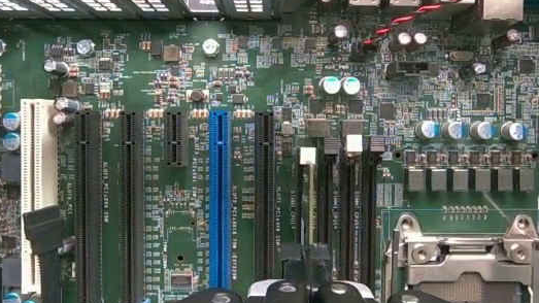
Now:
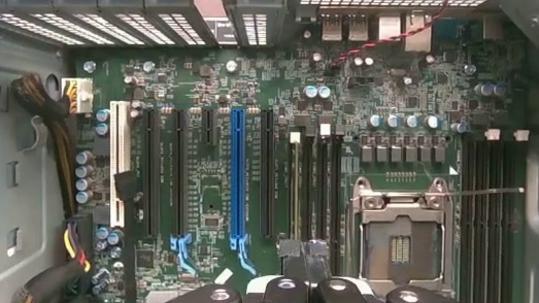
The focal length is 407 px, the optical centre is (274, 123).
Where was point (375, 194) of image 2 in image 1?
[428, 239]
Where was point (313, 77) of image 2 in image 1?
[334, 64]
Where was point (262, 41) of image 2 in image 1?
[256, 6]
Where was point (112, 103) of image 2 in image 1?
[24, 102]
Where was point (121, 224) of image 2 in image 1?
[37, 289]
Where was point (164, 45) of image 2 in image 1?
[107, 14]
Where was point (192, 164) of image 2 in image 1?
[151, 194]
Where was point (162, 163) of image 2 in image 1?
[106, 193]
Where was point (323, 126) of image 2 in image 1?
[350, 138]
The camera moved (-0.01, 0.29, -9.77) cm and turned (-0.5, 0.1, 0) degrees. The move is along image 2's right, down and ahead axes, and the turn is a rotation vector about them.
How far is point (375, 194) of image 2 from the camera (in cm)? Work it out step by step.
In image 1: (428, 239)
Lens distortion: small
Without the rotation = (428, 239) rotated by (0.5, -0.1, 0) degrees = (427, 235)
Parallax in x = 427 - 375 = 52 px
Pixels from centre = 427 - 274 = 153 px
Depth = (focal length × move right - pixels from centre × move ahead) / parallax = (407 × (-0.01) - 153 × (-9.77)) / 52 = (-4.07 - (-1494.81)) / 52 = 1490.74 / 52 = 28.7 cm
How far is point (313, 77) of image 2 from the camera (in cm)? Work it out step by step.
In image 1: (334, 64)
Lens distortion: small
Without the rotation = (334, 64) rotated by (0.5, -0.1, 0) degrees = (333, 60)
Parallax in x = 333 - 313 = 20 px
Pixels from centre = 333 - 274 = 59 px
Depth = (focal length × move right - pixels from centre × move ahead) / parallax = (407 × (-0.01) - 59 × (-9.77)) / 20 = (-4.07 - (-576.43)) / 20 = 572.36 / 20 = 28.6 cm
